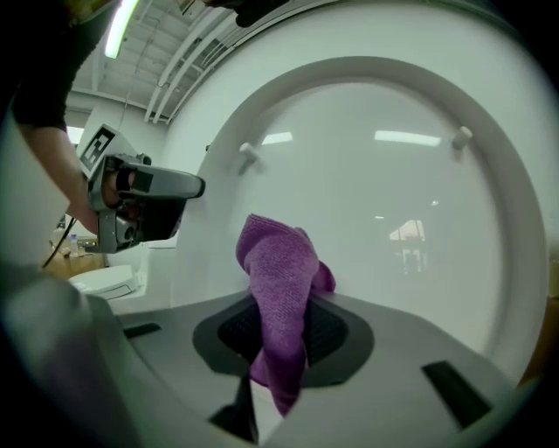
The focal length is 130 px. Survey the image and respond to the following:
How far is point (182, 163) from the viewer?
945 mm

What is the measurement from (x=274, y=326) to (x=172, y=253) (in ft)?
2.407

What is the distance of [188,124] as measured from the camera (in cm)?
97.9

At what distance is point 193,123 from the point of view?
35.33 inches

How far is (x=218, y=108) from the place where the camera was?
67.5cm

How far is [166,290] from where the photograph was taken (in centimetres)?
49.8

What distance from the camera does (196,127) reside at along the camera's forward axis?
848 millimetres

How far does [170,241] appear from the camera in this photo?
0.564m

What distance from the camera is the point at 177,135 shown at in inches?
45.16

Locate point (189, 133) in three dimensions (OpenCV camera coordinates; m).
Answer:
(-0.836, -0.819, 0.911)

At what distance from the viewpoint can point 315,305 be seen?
0.075m

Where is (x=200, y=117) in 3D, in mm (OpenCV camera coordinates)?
(-690, -896, 828)

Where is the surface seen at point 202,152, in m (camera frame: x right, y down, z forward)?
(-0.532, -0.473, 0.736)
